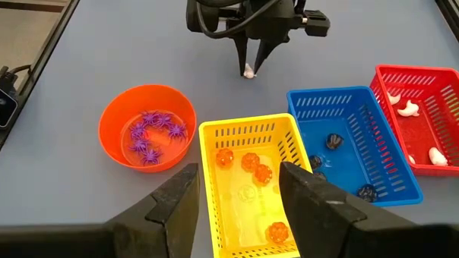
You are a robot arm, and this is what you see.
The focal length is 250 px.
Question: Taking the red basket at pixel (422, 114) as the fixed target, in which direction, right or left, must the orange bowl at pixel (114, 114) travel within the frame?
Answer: right

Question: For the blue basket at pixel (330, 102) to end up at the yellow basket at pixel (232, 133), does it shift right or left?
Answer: left

